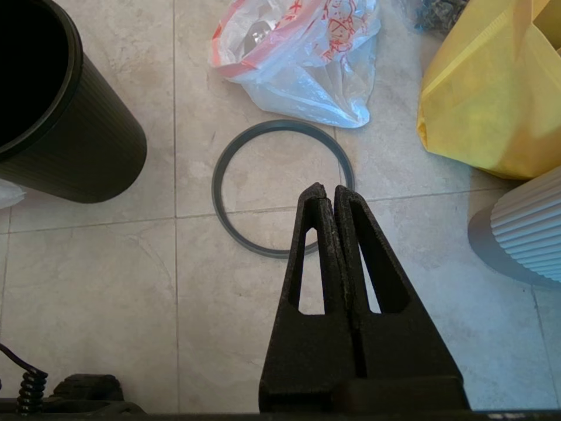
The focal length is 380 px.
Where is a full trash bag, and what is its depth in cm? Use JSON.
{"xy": [301, 52], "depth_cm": 57.6}
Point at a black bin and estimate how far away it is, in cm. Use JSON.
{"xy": [15, 99], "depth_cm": 61.2}
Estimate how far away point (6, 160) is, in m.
0.432
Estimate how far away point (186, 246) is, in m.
0.665
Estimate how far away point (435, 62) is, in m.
0.610
